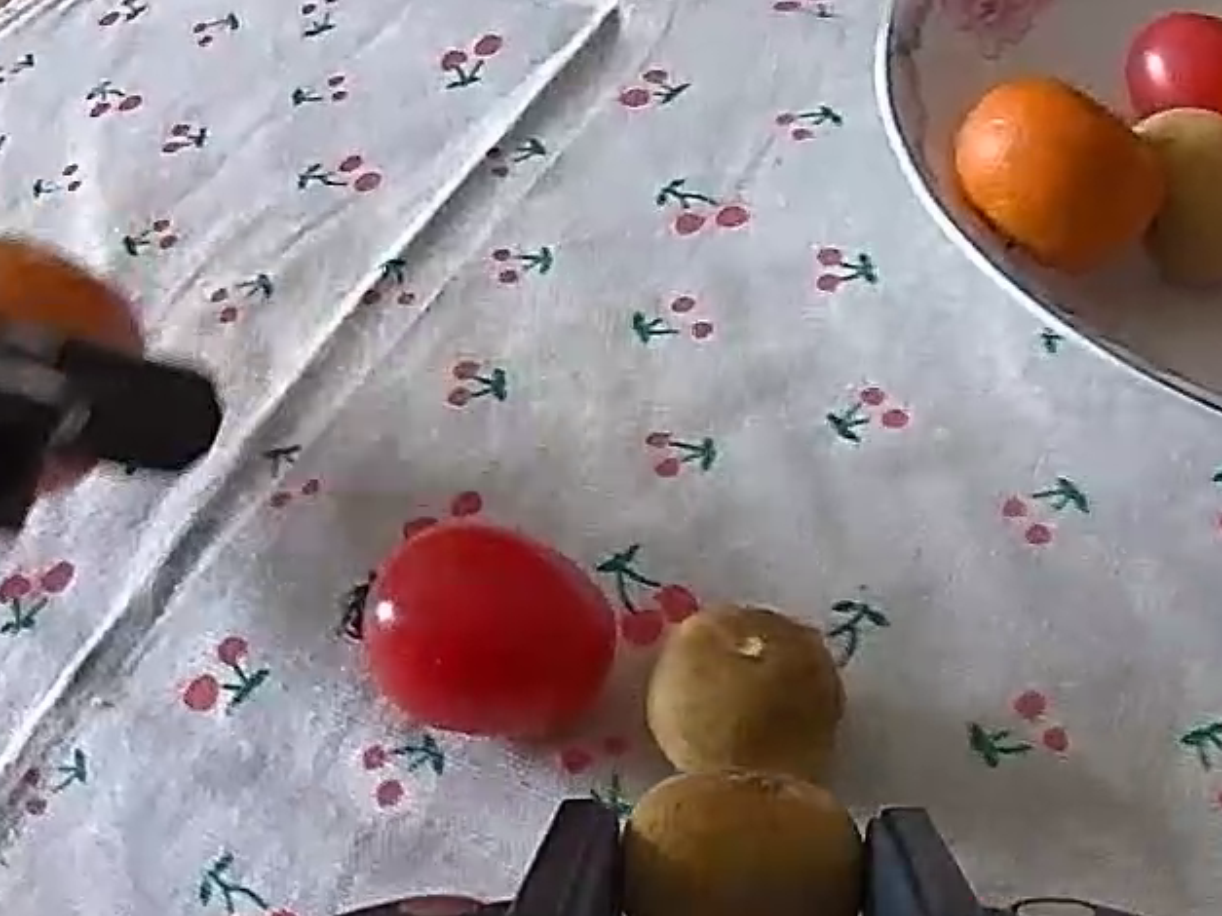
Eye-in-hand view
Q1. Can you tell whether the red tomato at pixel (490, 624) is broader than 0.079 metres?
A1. Nope

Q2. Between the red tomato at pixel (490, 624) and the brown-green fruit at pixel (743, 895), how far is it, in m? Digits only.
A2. 0.071

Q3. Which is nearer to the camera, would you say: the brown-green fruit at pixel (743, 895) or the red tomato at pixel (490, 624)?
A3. brown-green fruit

